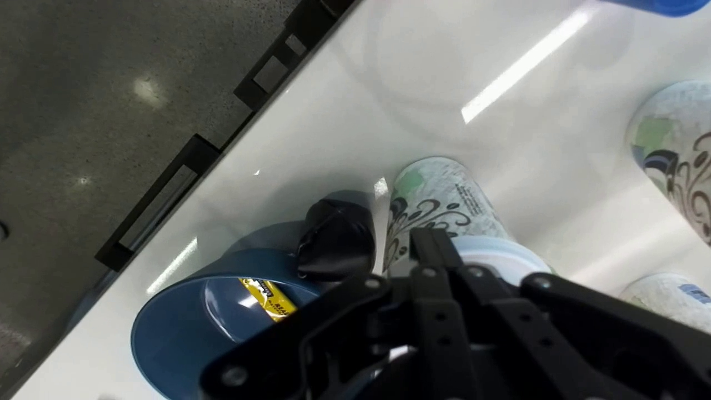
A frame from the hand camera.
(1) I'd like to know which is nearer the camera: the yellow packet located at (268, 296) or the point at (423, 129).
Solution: point at (423, 129)
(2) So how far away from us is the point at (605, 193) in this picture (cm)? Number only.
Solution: 28.7
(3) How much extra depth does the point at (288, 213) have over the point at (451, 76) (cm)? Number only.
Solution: 5.5
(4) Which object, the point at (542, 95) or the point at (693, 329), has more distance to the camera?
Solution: point at (542, 95)
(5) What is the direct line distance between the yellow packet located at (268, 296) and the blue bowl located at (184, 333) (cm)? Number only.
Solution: 7.4
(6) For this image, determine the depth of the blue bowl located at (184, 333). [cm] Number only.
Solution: 32.8
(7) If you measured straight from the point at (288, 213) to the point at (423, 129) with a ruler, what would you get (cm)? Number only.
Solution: 11.5
